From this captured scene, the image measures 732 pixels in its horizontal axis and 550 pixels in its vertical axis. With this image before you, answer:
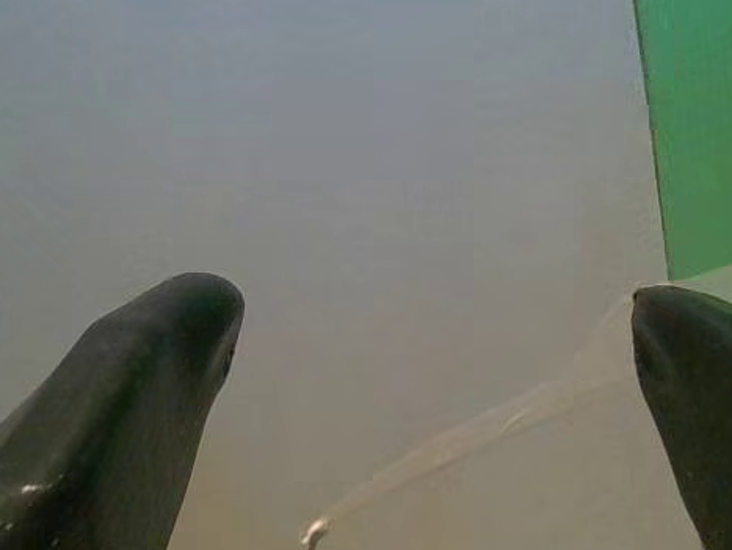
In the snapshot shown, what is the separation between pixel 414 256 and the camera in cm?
25.5

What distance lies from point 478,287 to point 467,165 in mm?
54

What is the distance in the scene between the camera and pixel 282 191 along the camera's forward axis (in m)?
0.24

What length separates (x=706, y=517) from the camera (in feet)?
0.27

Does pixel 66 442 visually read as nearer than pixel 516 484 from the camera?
Yes

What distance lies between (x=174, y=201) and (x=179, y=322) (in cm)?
16.9

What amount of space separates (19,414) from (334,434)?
236 millimetres

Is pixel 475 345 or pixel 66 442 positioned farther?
pixel 475 345

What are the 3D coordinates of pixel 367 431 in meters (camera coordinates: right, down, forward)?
(0.001, 0.071, 0.293)

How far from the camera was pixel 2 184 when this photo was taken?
23.4cm

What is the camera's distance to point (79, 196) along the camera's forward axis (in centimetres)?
23.8

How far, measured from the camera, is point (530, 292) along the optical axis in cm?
26.6

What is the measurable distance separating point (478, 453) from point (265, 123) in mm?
181

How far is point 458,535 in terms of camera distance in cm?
32.4

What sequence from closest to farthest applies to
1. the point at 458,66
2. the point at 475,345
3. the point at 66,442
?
1. the point at 66,442
2. the point at 458,66
3. the point at 475,345

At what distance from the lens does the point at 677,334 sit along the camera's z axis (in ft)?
0.28

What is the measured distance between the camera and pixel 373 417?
0.29m

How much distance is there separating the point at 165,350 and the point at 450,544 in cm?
28.9

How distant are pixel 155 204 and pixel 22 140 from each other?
50mm

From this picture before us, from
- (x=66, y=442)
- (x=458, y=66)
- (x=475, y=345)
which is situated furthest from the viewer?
(x=475, y=345)

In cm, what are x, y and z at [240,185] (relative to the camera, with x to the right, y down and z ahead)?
(-4.7, -3.3, 23.8)

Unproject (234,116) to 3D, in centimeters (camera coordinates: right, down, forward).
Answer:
(-4.7, -5.7, 22.7)
